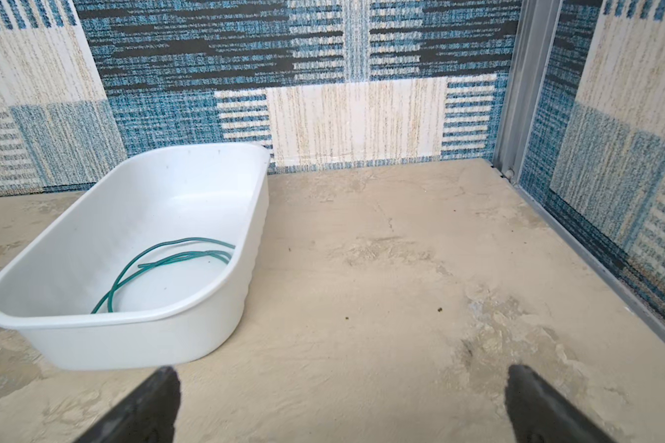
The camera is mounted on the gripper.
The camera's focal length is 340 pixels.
**Question:** Operator question: is the white tub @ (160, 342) to the gripper's left in this view?
A) No B) Yes
**Answer:** B)

**Question:** how far in front of the tool tip is the white tub, along the approach
A) 6 centimetres B) 2 centimetres C) 9 centimetres D) 3 centimetres
**Answer:** C)

